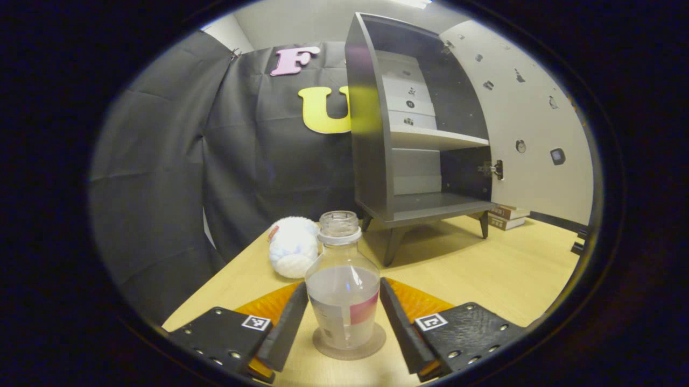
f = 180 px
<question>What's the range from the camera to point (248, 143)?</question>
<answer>69.0 centimeters.</answer>
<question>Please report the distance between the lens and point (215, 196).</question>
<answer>68.0 centimeters.</answer>
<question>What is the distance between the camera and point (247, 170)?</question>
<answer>70.7 centimeters.</answer>
